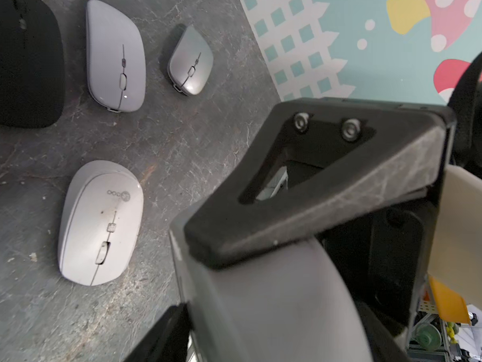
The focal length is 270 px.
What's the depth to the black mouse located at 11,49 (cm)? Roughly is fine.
~20 cm
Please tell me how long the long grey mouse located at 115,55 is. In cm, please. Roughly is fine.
~11 cm
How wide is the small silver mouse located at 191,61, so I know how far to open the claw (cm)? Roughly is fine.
~6 cm
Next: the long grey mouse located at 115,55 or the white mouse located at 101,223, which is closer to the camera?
the white mouse
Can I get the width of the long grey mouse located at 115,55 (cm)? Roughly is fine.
~6 cm
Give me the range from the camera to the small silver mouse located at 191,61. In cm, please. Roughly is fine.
~37 cm
